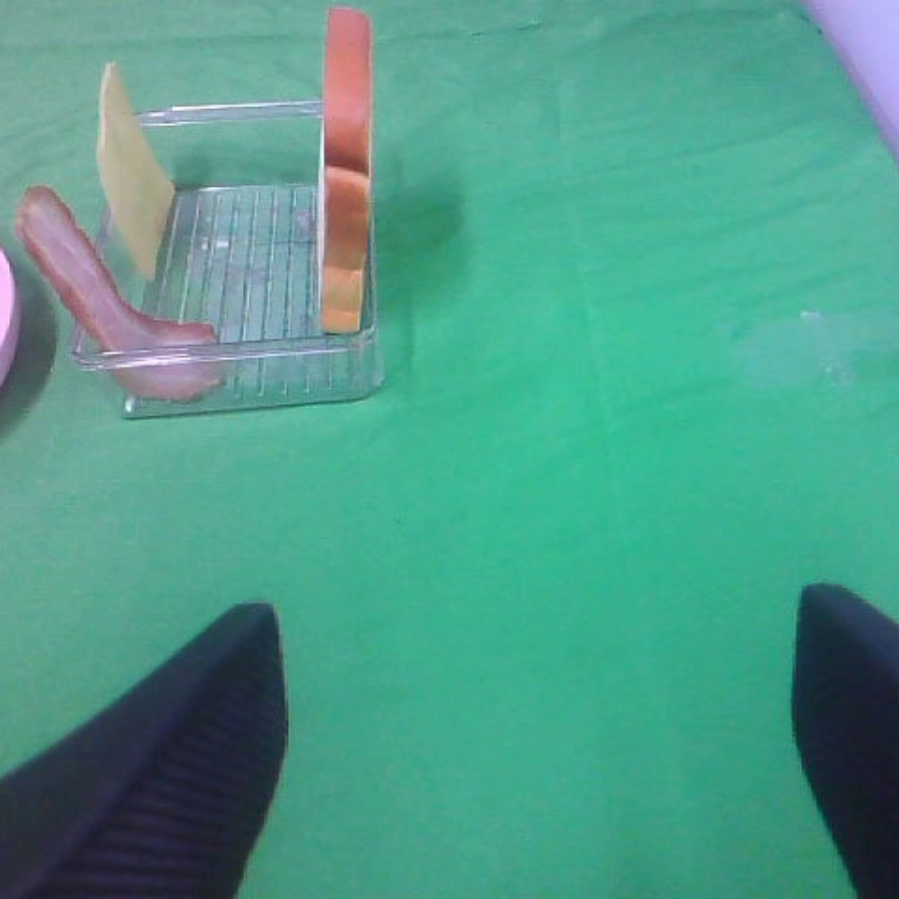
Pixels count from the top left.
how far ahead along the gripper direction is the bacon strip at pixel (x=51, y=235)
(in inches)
Something like 12.0 in.

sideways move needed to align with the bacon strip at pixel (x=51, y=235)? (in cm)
Approximately 19.6 cm to the left.

